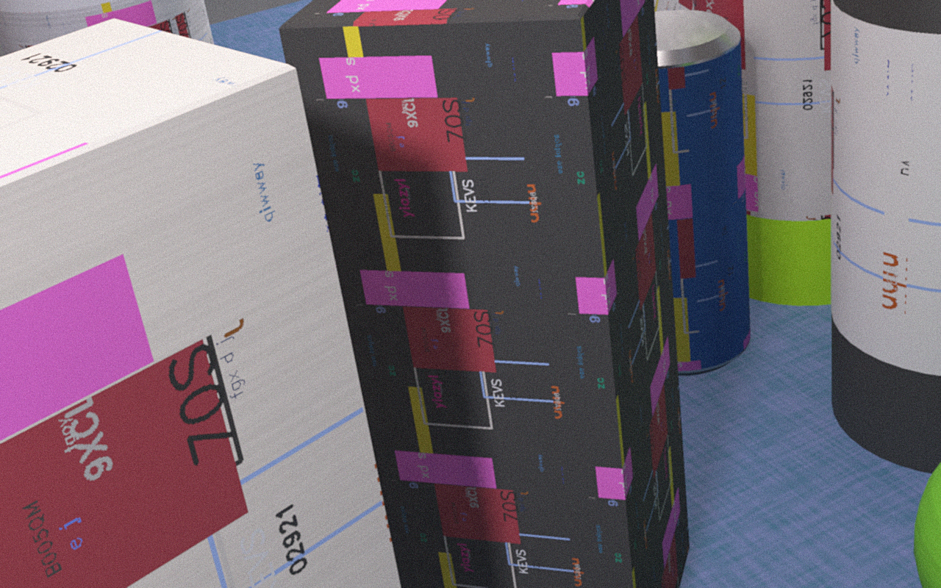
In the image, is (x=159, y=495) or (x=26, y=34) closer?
(x=159, y=495)

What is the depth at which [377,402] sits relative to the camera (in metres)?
0.344

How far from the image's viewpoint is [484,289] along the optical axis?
31.7 cm

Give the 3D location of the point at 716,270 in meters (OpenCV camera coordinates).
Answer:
(0.092, -0.009, 0.499)

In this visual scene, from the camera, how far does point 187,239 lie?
22.0cm

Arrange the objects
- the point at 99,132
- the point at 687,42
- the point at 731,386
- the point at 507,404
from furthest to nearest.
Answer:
the point at 731,386 > the point at 687,42 > the point at 507,404 > the point at 99,132

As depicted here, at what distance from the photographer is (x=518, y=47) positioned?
283 mm

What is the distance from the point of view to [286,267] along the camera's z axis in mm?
236

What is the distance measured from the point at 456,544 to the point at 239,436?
0.134 meters

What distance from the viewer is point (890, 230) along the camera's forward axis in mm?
419

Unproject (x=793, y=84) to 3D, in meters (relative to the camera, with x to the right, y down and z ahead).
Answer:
(0.124, -0.081, 0.512)

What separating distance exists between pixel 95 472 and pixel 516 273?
0.122m

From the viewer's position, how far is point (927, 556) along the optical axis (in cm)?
35.6

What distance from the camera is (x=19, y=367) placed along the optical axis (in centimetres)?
20.5

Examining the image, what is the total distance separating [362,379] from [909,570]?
19.0 cm

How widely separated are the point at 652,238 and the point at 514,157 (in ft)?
0.239

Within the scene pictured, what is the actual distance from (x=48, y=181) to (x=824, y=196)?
0.392m

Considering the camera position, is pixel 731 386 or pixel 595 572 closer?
pixel 595 572

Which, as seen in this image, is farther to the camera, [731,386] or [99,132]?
[731,386]

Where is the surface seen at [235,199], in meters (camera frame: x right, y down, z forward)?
(-0.040, -0.016, 0.224)

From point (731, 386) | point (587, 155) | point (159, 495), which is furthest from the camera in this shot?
point (731, 386)

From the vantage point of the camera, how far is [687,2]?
2.498 feet

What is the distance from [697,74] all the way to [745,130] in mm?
79
